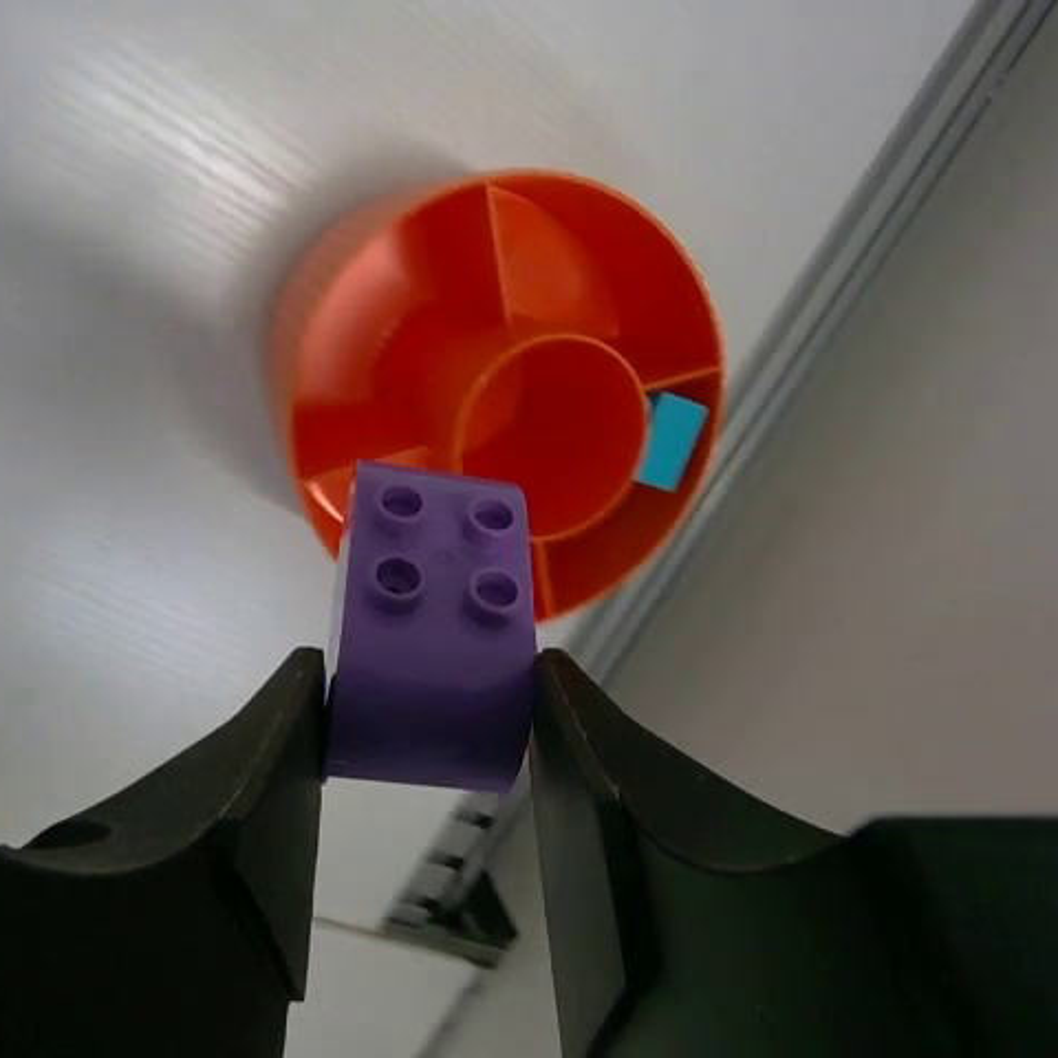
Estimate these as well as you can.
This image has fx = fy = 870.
**After a horizontal flip of the picture, would the tiny blue tile at (679, 419) sit further to the left or right than the small purple brick at (435, 607)?**
left

**Suppose someone insists the tiny blue tile at (679, 419) is not farther from the camera than the small purple brick at (435, 607). Are they wrong or right?**
wrong

**In the camera image, is it false that the small purple brick at (435, 607) isn't on the tiny blue tile at (679, 419)'s right?**
no

**A graduated filter darkens the photo progressively toward its bottom edge. Which of the small purple brick at (435, 607) or the tiny blue tile at (679, 419) gets darkened more?**
the small purple brick

